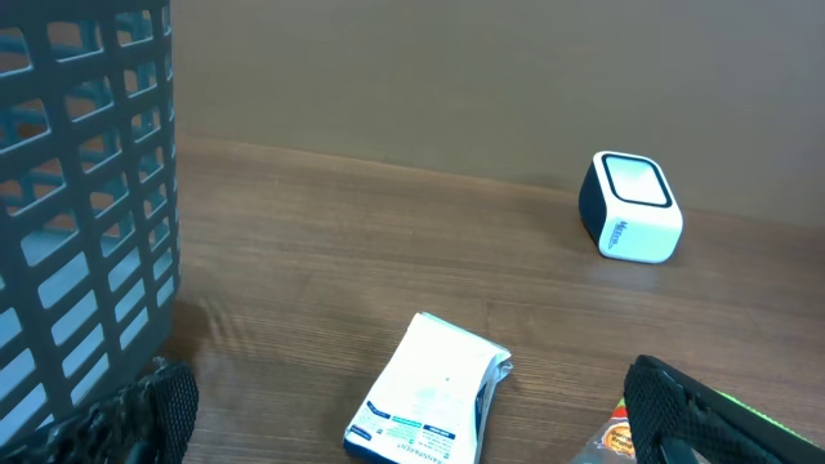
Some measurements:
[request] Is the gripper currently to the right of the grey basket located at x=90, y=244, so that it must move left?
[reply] yes
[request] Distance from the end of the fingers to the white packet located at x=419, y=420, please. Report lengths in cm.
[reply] 17.4
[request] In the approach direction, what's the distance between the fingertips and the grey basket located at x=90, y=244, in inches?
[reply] 3.8
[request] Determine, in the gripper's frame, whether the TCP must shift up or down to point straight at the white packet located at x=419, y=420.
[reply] down
